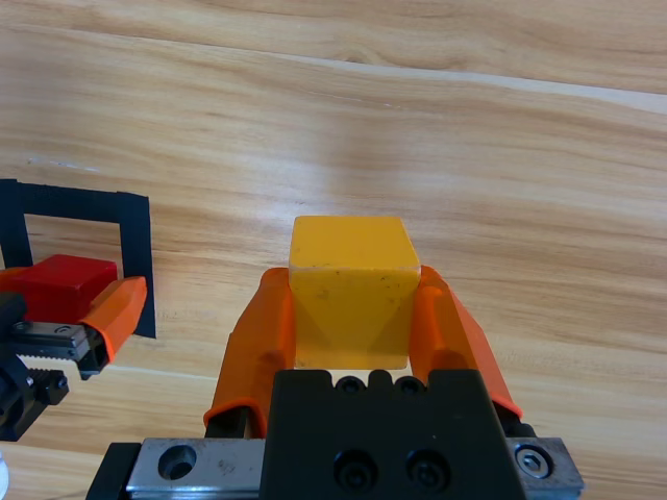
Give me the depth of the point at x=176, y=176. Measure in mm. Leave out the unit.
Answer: 244
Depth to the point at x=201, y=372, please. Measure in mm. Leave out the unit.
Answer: 295
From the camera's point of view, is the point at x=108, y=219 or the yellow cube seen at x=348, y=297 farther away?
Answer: point at x=108, y=219
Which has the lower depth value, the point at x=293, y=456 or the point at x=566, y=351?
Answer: point at x=293, y=456
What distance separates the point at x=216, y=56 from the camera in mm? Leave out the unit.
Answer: 219
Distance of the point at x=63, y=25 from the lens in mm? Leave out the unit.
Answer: 217
